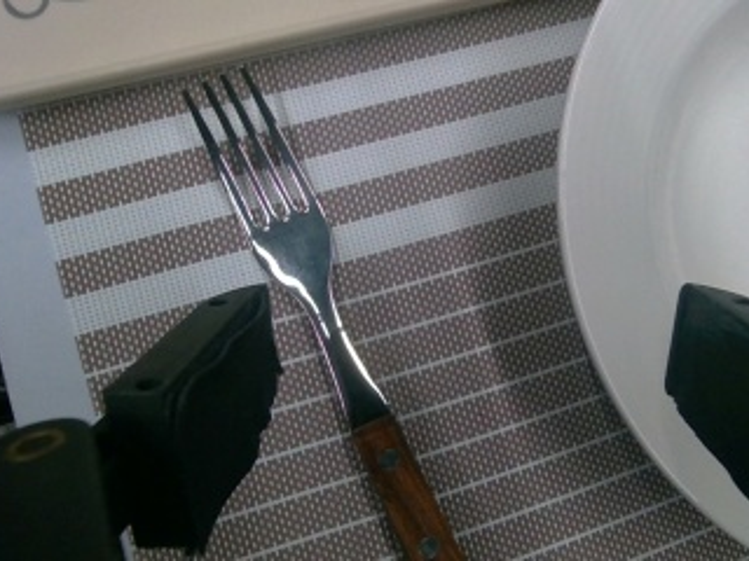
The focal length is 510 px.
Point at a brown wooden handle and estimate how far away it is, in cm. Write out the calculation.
Pixel: (420, 524)
Edge pixels: (385, 505), (427, 485)
Span in the image = √((427 − 385)² + (505 − 485)²) = 47 px
Physical span ≈ 1.3 cm
Distance = focal length × physical span ÷ span in the image = 510 × 1.3 ÷ 47 = 14.1 cm
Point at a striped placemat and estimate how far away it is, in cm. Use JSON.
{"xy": [420, 106], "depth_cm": 16.2}
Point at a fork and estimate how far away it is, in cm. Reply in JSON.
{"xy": [282, 223], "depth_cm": 15.4}
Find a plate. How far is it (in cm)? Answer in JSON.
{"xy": [740, 136], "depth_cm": 16.4}
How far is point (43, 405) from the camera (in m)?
0.146
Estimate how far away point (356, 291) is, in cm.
15.7
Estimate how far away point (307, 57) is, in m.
0.159
